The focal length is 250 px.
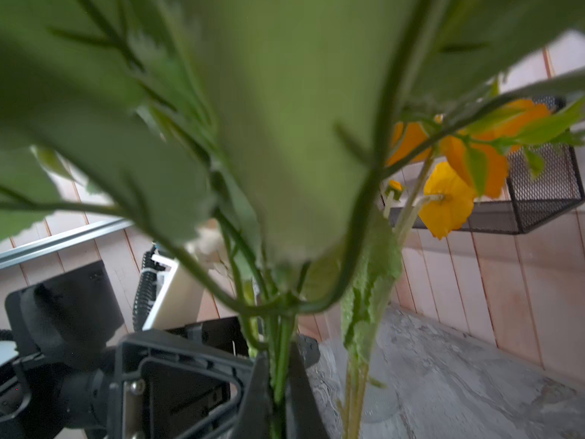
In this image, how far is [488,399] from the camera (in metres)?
0.401

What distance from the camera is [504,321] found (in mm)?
484

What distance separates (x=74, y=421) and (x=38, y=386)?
1.62 inches

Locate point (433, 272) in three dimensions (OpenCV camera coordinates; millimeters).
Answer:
(318, 113, 600)

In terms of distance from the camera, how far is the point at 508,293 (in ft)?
1.528

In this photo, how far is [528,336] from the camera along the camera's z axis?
45.6 cm

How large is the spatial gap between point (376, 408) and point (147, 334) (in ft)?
1.406

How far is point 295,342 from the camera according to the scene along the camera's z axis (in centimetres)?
8.7

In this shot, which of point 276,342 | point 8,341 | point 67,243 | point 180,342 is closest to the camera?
point 276,342

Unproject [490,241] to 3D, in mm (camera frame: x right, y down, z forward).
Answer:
(345, 35, 468)

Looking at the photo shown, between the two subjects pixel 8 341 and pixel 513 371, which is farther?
pixel 513 371

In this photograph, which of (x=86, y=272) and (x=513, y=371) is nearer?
(x=86, y=272)

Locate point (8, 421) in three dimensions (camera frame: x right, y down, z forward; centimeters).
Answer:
(-20.9, 13.9, 17.0)

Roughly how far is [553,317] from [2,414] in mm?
660

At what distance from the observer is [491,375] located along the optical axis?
1.433 feet

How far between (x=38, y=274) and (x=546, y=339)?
953 mm

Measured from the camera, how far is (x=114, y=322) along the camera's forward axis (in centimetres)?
20.6

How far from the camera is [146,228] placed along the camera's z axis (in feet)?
0.217

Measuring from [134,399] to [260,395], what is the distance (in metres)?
0.100

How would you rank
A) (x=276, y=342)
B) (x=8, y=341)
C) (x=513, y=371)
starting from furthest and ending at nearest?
(x=513, y=371), (x=8, y=341), (x=276, y=342)

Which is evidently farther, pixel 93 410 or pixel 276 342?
pixel 93 410

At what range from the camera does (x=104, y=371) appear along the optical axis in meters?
0.179

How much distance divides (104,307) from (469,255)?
584 mm
